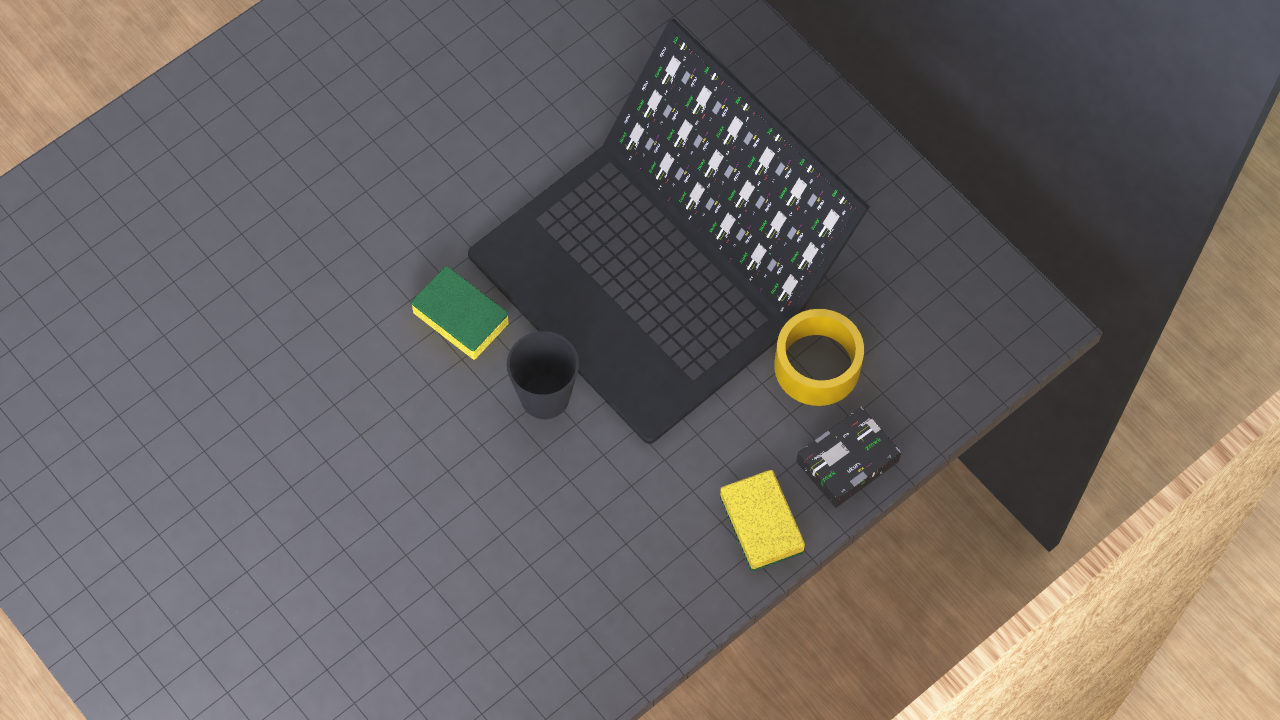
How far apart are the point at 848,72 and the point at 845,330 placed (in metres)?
0.548

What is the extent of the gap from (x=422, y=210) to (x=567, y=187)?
0.165 metres

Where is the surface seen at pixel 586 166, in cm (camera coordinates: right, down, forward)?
(-6.0, -21.9, 272.6)

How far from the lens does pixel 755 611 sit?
8.278 feet

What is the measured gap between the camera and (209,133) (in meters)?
2.753

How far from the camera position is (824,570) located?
3490 mm

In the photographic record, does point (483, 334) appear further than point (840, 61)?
No

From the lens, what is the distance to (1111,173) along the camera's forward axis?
2663 millimetres

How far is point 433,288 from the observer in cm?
264.3

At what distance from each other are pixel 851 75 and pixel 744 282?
494 millimetres

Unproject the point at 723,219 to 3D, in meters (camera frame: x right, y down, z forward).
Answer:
(0.092, -0.155, 2.655)

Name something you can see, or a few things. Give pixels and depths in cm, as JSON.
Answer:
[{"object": "cup", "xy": [543, 373], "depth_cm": 262.5}]

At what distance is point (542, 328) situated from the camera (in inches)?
104.02

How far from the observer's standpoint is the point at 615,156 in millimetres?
2731

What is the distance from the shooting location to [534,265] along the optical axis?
2.674m

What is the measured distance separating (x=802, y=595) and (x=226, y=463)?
1.140 metres

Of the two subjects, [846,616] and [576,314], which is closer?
[576,314]
